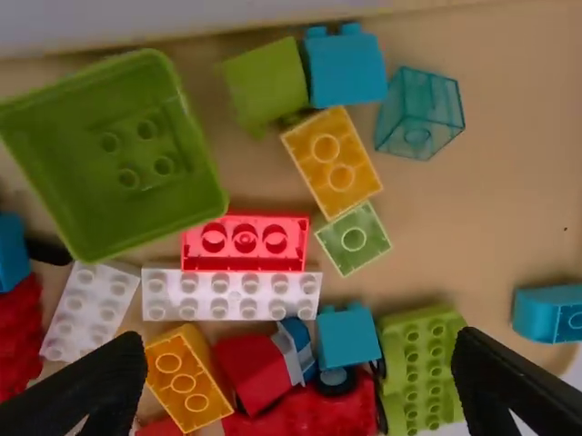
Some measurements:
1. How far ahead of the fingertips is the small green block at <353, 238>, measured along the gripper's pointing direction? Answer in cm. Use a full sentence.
The remaining forward travel before the fingers are even with the small green block at <353, 238> is 9.2 centimeters.
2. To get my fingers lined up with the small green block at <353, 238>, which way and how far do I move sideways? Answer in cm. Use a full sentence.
Seen from the wrist camera, the small green block at <353, 238> is offset from the fingertips by 2.8 centimeters to the right.
